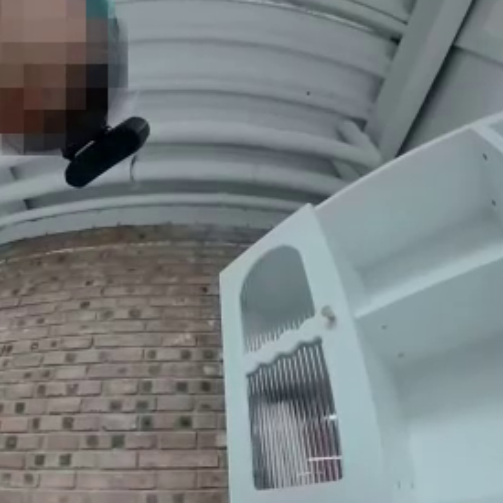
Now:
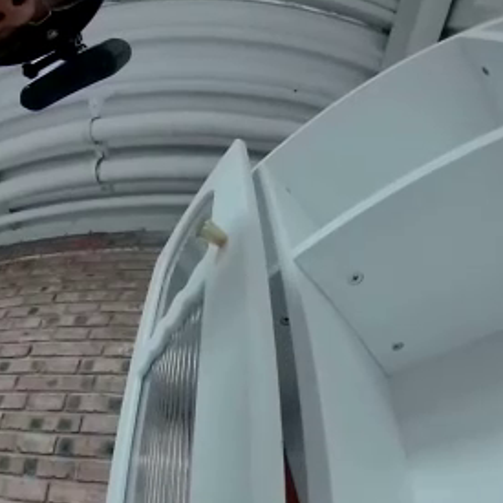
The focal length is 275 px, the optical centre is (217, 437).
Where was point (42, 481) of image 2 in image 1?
[132, 452]
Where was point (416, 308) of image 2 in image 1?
[414, 337]
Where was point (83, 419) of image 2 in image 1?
[157, 400]
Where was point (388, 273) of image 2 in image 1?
[401, 324]
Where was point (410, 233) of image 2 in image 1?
[416, 308]
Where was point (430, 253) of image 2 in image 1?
[425, 315]
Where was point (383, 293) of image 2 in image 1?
[397, 332]
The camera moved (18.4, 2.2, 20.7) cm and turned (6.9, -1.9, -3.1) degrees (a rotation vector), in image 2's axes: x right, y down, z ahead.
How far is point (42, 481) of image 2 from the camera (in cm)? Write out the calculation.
In image 1: (132, 452)
Lens distortion: too large to triangulate
Depth by eye ≈ 59.2 cm
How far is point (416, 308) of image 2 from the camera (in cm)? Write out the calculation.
In image 1: (414, 337)
Lens distortion: too large to triangulate
Depth by eye ≈ 23.9 cm
